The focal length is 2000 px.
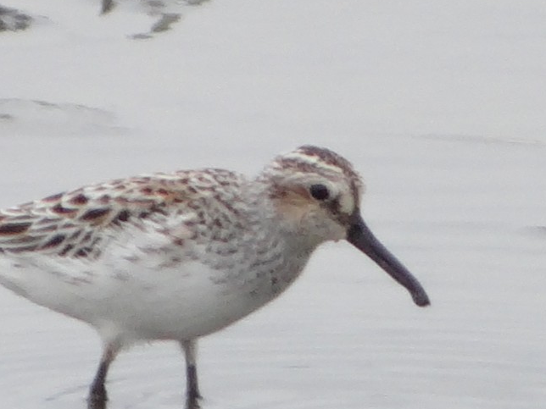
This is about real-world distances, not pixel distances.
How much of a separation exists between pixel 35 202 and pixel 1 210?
19cm

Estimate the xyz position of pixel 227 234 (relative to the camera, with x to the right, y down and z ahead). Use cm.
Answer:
(-18, 12, 778)

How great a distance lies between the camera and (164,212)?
7814 mm

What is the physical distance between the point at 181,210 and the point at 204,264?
0.25 meters

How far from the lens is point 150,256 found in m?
7.70

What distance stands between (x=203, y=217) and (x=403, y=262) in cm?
209

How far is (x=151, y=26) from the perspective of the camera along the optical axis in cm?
1349

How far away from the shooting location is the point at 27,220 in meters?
8.17

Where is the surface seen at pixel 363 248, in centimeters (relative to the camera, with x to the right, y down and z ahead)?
(36, 18, 798)

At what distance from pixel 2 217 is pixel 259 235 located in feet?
3.77

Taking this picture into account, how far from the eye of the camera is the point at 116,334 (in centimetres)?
790

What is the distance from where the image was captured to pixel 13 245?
26.5 feet

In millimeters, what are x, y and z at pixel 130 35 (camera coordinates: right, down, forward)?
(-943, -1125, 13282)

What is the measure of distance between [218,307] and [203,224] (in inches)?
12.9

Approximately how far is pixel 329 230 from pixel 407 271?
38 centimetres

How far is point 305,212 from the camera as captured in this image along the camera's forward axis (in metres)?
7.92

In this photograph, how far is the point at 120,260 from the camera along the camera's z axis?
7.73m

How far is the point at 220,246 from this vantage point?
7750 millimetres
